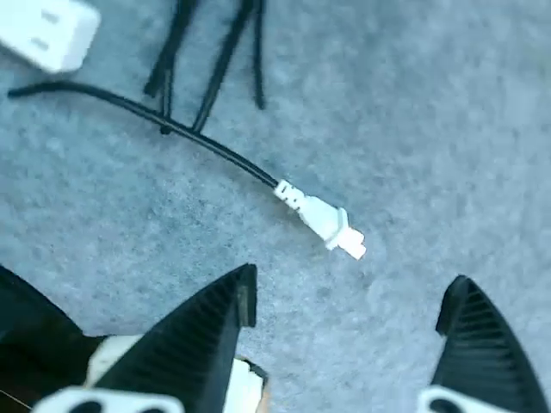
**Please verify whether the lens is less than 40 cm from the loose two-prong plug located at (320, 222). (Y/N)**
Y.

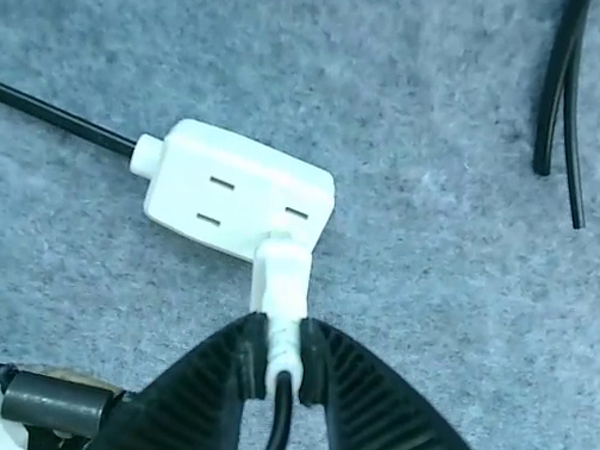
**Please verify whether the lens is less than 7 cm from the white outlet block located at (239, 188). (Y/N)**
N.

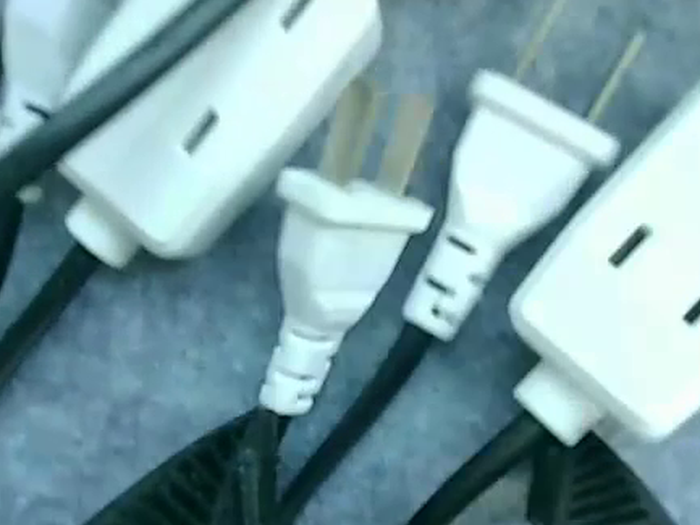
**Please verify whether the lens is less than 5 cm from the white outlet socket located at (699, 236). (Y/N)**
N.

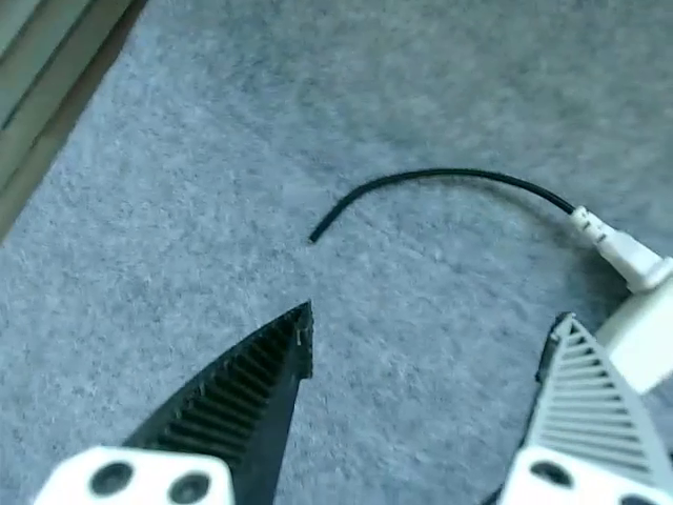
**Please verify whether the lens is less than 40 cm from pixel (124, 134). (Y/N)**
Y.

